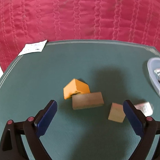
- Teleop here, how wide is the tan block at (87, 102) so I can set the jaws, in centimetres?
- 2.9 centimetres.
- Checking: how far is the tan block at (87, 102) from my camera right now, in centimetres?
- 15.6 centimetres.
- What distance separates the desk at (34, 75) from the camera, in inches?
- 8.7 inches.
